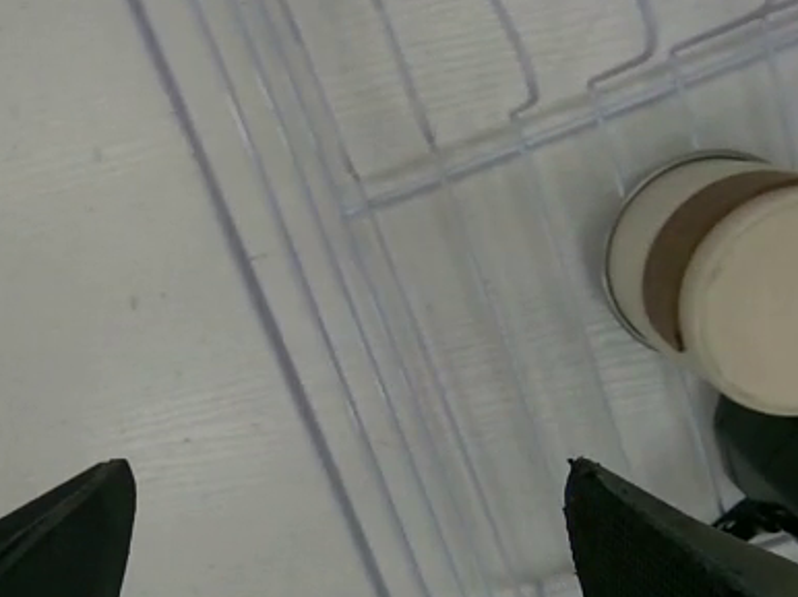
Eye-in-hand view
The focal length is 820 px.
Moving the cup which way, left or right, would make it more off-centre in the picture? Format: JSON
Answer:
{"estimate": "right"}
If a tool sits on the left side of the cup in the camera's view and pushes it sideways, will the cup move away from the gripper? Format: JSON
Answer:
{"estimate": "yes"}
